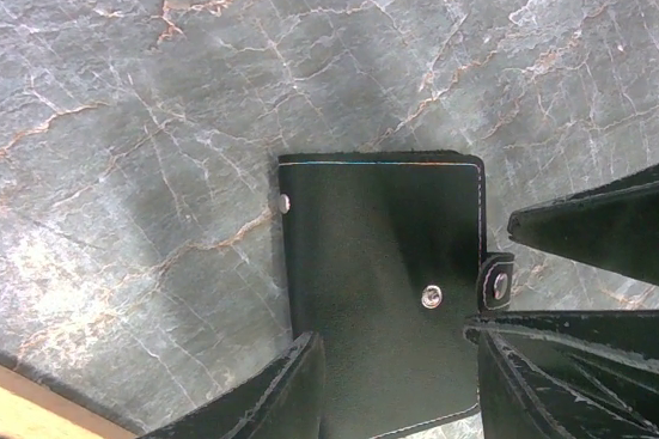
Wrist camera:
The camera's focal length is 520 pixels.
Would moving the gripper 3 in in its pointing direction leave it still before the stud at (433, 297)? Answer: nope
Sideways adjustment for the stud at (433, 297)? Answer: Close to 1.2 cm right.
